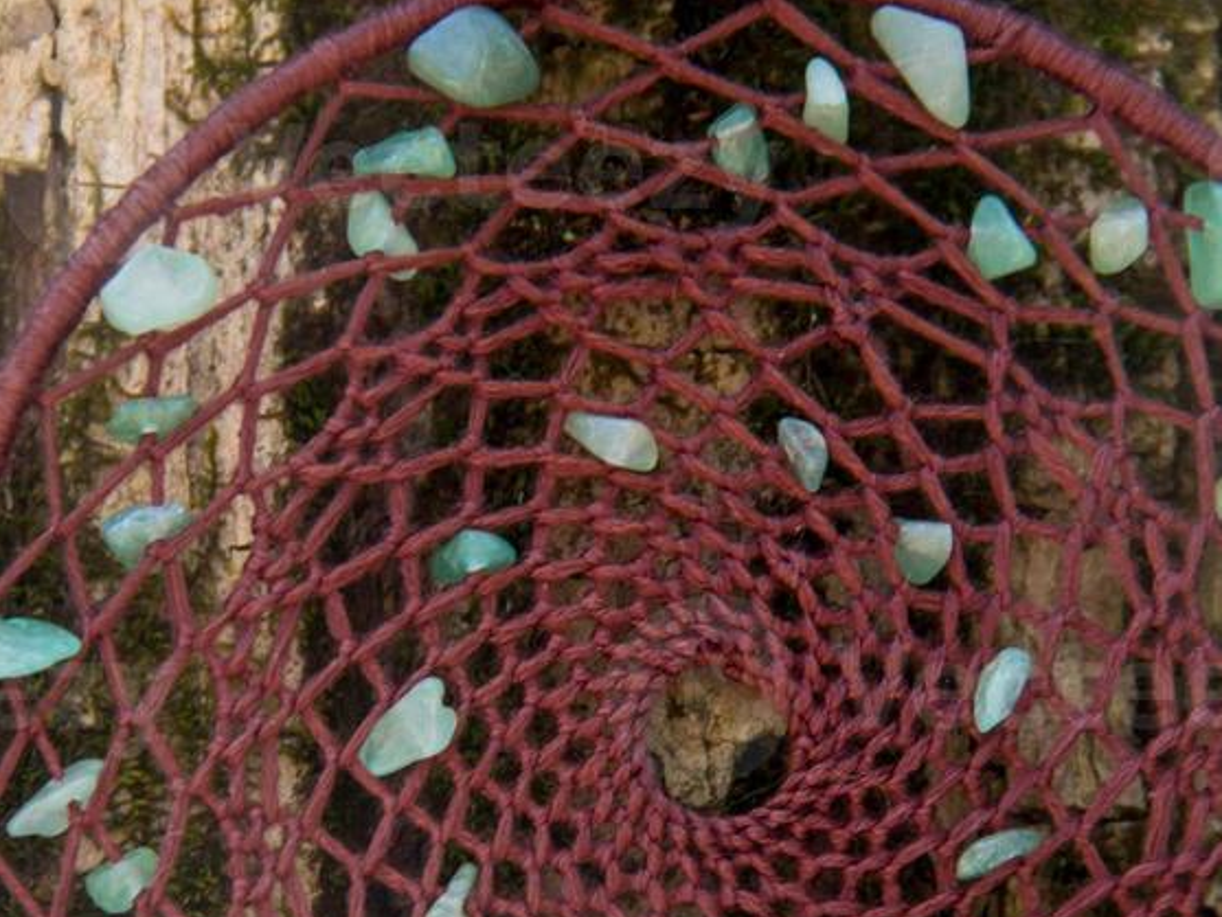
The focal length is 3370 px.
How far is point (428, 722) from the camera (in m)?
0.415
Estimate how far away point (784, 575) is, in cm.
41.9
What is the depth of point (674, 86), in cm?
44.0
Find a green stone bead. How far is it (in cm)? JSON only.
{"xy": [474, 60], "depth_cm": 41.3}
